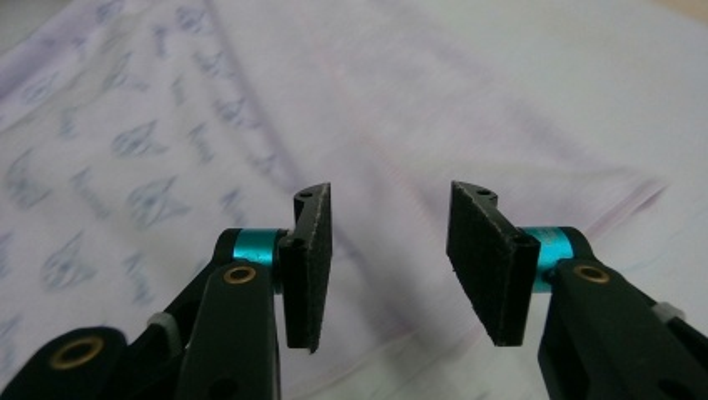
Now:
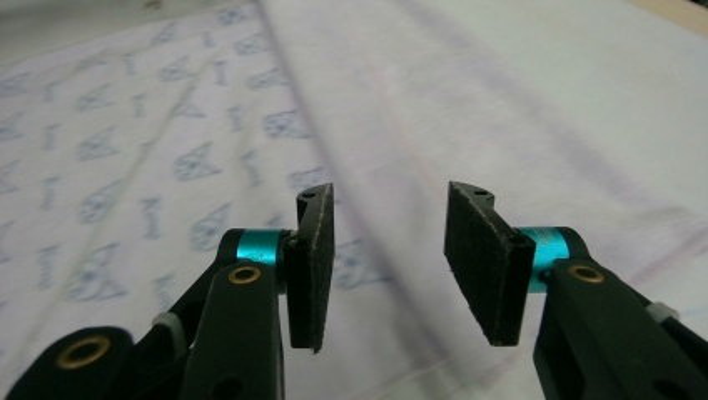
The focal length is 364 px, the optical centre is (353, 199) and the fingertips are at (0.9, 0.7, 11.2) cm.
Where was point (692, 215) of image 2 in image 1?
[635, 171]
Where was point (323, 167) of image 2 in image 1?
[275, 149]
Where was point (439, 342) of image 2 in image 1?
[404, 316]
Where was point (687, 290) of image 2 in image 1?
[632, 244]
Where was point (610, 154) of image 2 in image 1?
[559, 118]
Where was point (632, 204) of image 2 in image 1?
[581, 167]
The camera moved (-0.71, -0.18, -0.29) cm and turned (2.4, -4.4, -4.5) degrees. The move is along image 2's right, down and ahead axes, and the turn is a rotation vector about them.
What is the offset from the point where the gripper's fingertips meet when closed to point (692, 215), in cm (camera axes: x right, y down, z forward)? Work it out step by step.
Match in image 1: (635, 171)
Lens distortion: small
With the camera's turn undone = (635, 171) rotated by (-2.4, 4.4, 4.5) degrees = (683, 210)
Disparity in x = 683 - 692 = -9 px, too small to triangulate
Depth ≈ 17.3 cm
Right of the camera = (x - centre x) · depth / focal length = (692 - 353) · 17.3 / 364 = 16.1 cm
Down from the camera = (y - centre y) · depth / focal length = (215 - 199) · 17.3 / 364 = 0.8 cm
Offset = (right, down, depth) - fingertips = (16.1, 0.8, 17.3) - (0.9, 0.7, 11.2) = (15.2, 0.1, 6.1) cm
Between the fingers? no
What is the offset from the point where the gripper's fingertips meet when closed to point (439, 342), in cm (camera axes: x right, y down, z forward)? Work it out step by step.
Match in image 1: (404, 316)
Lens distortion: small, but the point shifts too little to triangulate reliably
Depth ≈ 14.9 cm
Right of the camera = (x - centre x) · depth / focal length = (439 - 353) · 14.9 / 364 = 3.5 cm
Down from the camera = (y - centre y) · depth / focal length = (342 - 199) · 14.9 / 364 = 5.9 cm
Offset = (right, down, depth) - fingertips = (3.5, 5.9, 14.9) - (0.9, 0.7, 11.2) = (2.6, 5.2, 3.7) cm
Between the fingers? no
